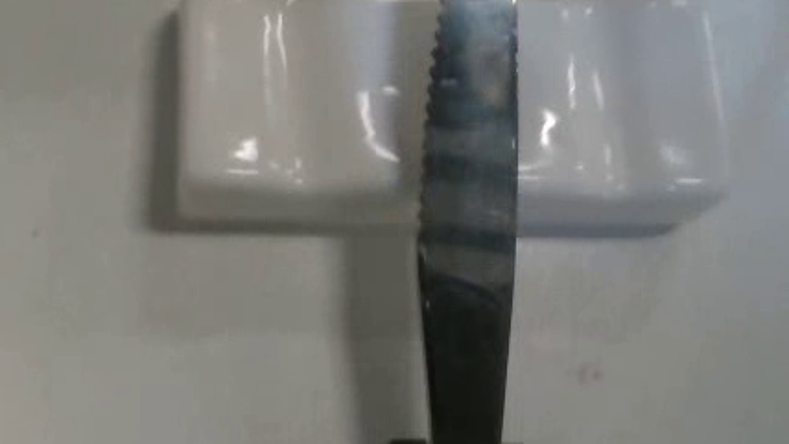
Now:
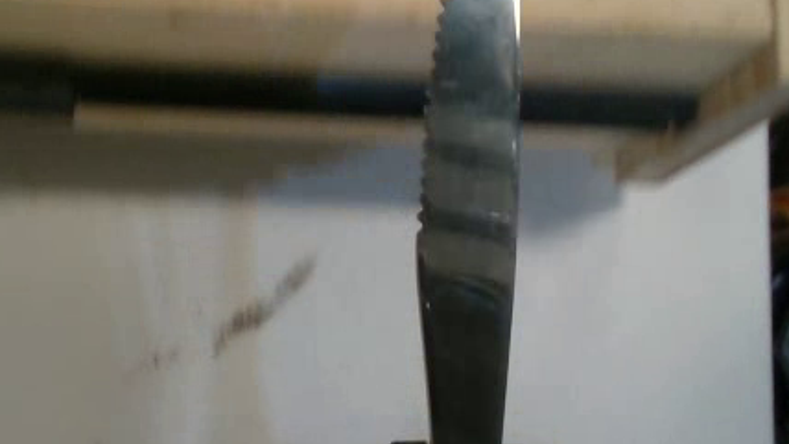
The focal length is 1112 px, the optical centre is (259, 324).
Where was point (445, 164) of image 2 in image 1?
moved
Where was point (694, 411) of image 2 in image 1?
out of view
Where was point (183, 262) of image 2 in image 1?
out of view
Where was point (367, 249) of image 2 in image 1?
out of view
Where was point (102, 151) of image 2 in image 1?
out of view
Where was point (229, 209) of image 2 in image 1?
out of view
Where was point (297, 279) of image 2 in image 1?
out of view
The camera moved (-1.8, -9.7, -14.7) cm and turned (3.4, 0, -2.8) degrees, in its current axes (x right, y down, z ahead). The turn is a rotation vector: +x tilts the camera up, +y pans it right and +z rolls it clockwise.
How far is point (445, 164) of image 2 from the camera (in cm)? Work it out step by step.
Match in image 1: it moved, so can't triangulate
Depth by eye ≈ 16.9 cm
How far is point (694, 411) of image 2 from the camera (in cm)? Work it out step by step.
Match in image 1: out of view, so can't triangulate
Depth by eye ≈ 39.4 cm
